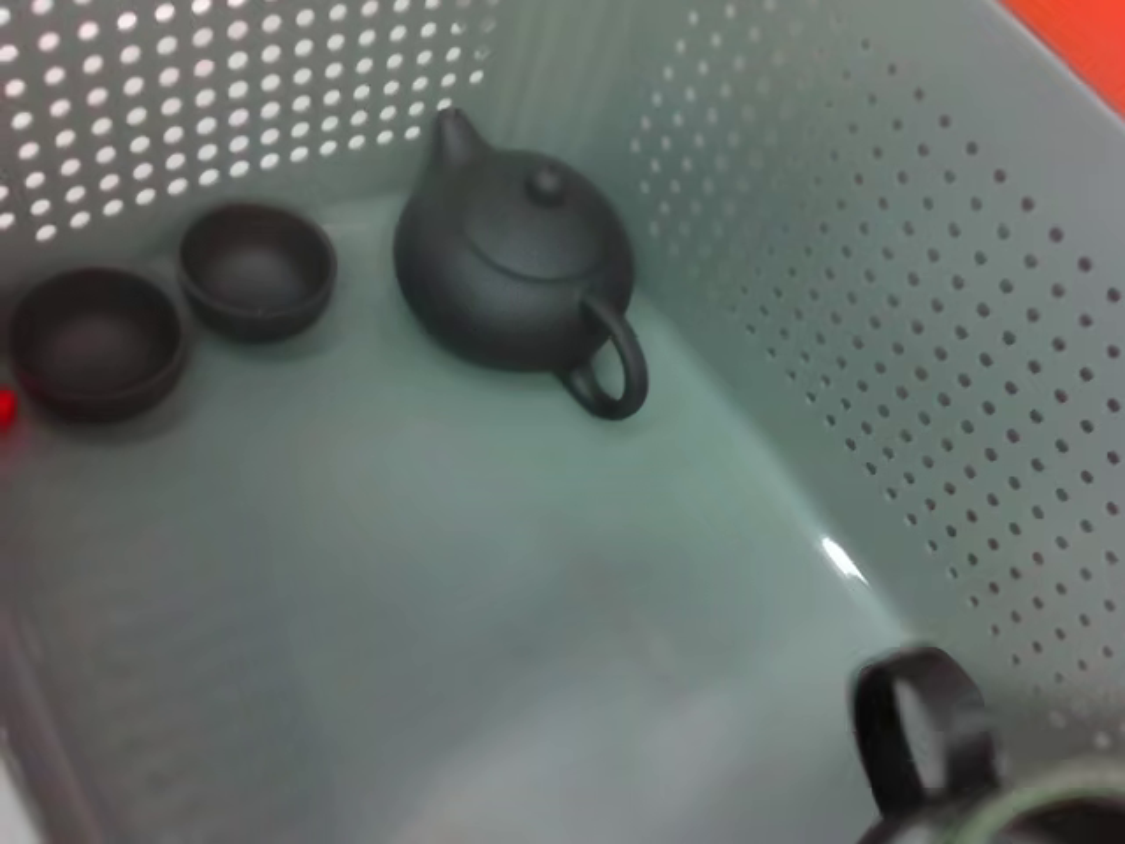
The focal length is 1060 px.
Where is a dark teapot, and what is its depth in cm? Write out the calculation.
Pixel: (514, 266)
Edge pixels: (404, 210), (627, 305)
Size in pixels = √((627 - 404)² + (305 - 210)²) = 242 px
True size ≈ 7.9 cm
Distance from the camera = focal length · true size / size in pixels = 1060 · 7.9 / 242 = 34.6 cm
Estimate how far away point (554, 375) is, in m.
0.366
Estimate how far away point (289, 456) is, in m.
0.324
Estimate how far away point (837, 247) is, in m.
0.316
